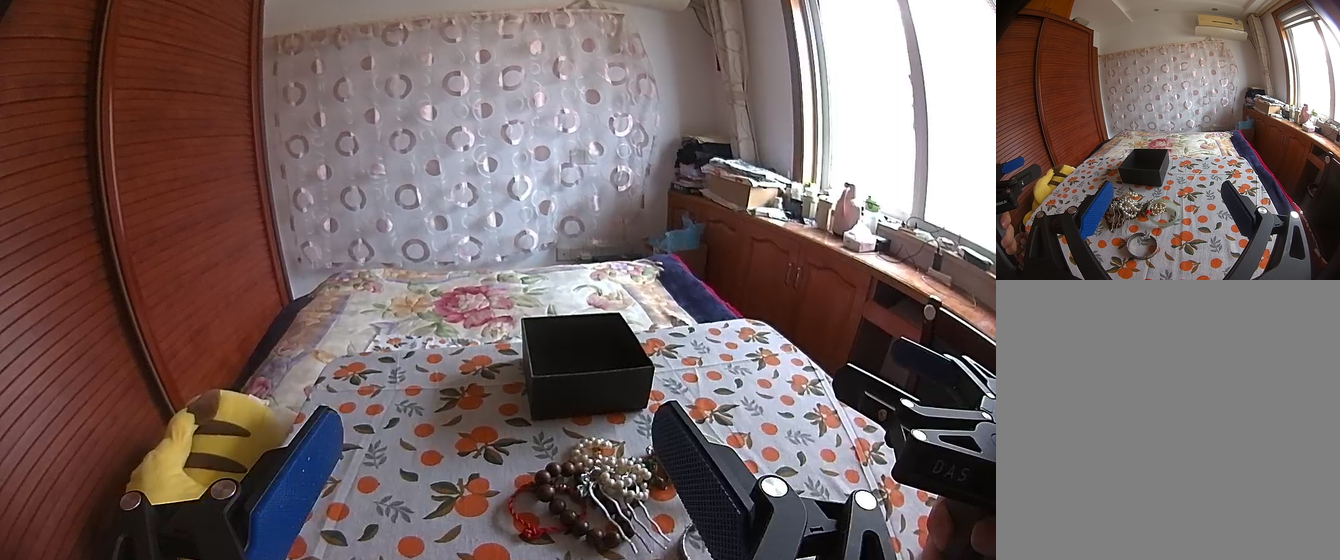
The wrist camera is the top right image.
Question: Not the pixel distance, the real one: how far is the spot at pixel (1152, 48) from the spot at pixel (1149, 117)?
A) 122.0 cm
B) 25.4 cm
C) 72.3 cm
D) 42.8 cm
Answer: A)

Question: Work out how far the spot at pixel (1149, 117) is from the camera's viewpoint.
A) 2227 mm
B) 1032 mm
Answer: A)

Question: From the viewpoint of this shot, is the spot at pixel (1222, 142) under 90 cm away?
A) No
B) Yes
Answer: A)

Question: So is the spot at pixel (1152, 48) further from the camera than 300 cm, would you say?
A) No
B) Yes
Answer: A)

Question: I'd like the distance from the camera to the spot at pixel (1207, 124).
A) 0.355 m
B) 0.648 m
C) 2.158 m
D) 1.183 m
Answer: C)

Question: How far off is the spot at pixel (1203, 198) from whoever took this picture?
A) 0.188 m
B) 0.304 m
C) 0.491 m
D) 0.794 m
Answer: B)

